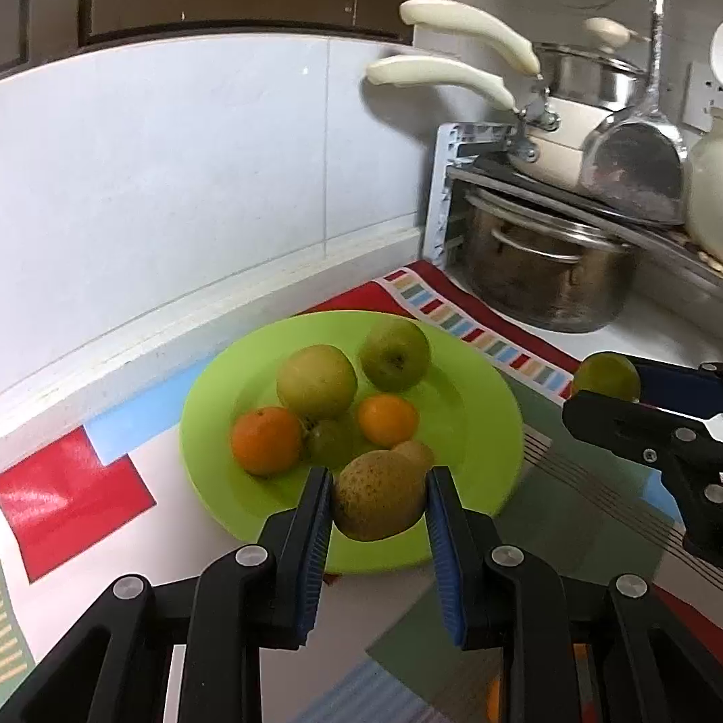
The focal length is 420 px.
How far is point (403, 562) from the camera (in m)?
0.185
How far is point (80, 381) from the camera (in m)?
0.227
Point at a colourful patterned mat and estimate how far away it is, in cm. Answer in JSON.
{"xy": [73, 495], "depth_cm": 20.3}
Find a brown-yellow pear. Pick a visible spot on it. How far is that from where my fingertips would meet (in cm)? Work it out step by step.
Where the fingertips would meet: pixel (377, 479), depth ≈ 13.1 cm
Brown-yellow pear: pixel (377, 496), depth ≈ 10.6 cm
Ahead = object depth - fingertip depth = 10.6 - 13.1 = -2.5 cm
Right of the fingertips ≈ 0.0 cm
Down from the fingertips ≈ -0.2 cm
Total distance = sqrt(ahead^2 + right^2 + down^2) = sqrt((-2.5)^2 + 0.0^2 + (-0.2)^2) = 2.5 cm
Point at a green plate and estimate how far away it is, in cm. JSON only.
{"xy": [471, 414], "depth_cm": 27.5}
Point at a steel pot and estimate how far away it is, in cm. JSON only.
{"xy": [546, 278], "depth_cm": 34.7}
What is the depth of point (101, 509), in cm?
20.3
